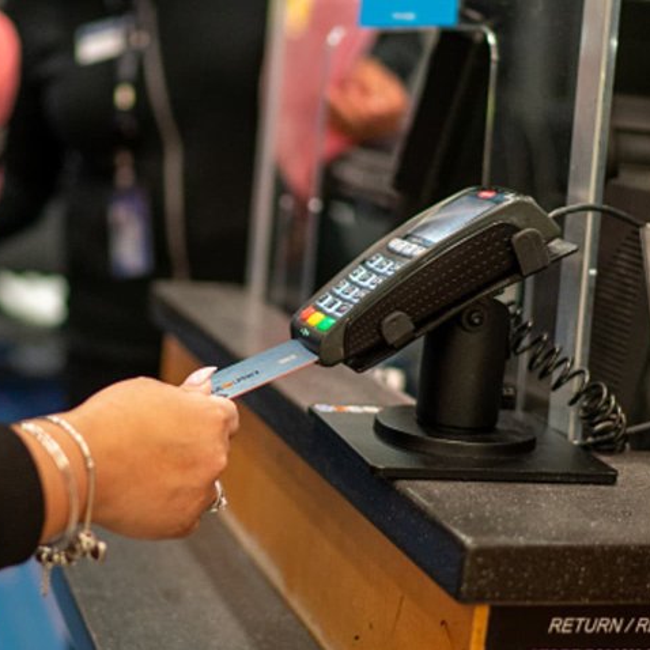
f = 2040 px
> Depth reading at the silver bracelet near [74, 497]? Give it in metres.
Maybe 1.09 metres.
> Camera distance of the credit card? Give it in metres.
The camera is 1.24 metres from the credit card.
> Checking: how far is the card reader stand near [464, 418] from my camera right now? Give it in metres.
1.27 metres or so.
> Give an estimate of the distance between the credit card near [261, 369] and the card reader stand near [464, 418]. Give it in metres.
Roughly 0.13 metres.
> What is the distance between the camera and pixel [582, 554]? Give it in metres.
Close to 1.15 metres.
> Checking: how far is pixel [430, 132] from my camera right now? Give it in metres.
I'd say 1.60 metres.
